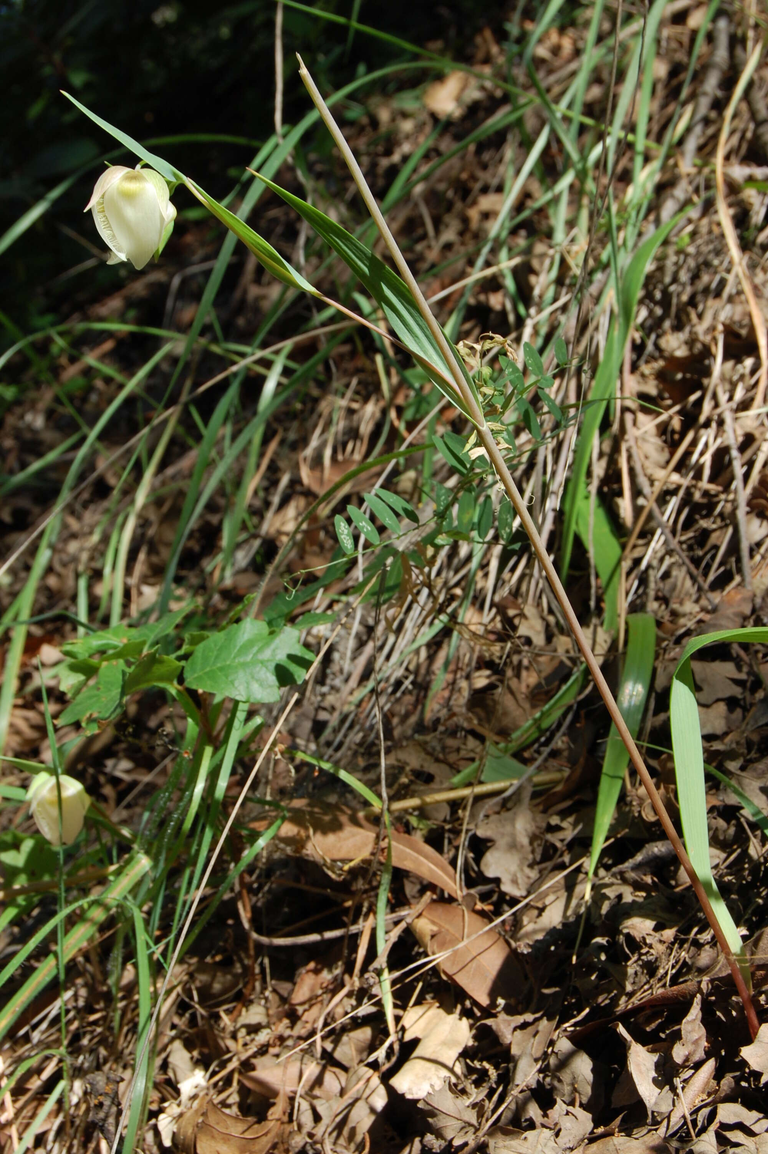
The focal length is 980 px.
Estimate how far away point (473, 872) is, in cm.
27.8
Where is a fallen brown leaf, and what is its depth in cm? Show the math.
Location: (356, 841)
Edge pixels: (252, 823), (453, 871)
Size in pixels = √((453 − 252)² + (871 − 823)²) = 207 px
Physical size ≈ 5.9 cm
Distance from the camera = focal length × physical size / size in pixels = 980 × 5.9 / 207 = 27.9 cm
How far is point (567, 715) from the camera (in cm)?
29.3
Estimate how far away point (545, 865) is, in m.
0.269
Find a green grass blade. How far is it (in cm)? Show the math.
Location: (605, 382)
Edge pixels: (560, 576), (678, 216)
Size in pixels = √((678 − 560)² + (576 − 216)²) = 379 px
Physical size ≈ 12.1 cm
Distance from the camera = focal length × physical size / size in pixels = 980 × 12.1 / 379 = 31.3 cm
